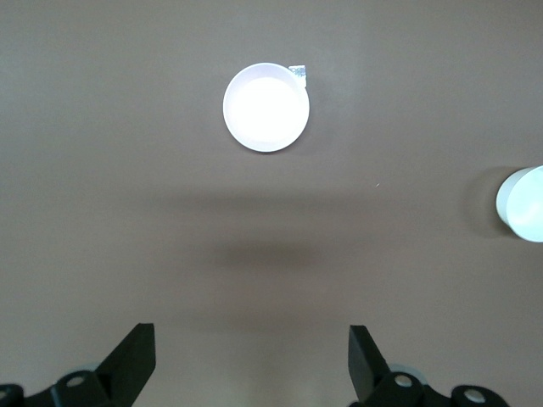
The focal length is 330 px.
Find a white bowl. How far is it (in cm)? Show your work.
Pixel: (522, 204)
Edges: (519, 170), (519, 236)
Apparent size = 236 - 170 = 66 px
True size ~ 10.3 cm
Depth = focal length * true size / apparent size = 330 * 10.3 / 66 = 51.5 cm
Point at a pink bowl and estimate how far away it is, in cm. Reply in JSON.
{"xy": [265, 108], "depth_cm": 48.7}
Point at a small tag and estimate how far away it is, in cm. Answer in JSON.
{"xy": [297, 74], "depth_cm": 47.7}
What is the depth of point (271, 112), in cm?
48.8
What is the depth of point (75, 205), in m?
0.528
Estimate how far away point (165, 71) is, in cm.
47.6
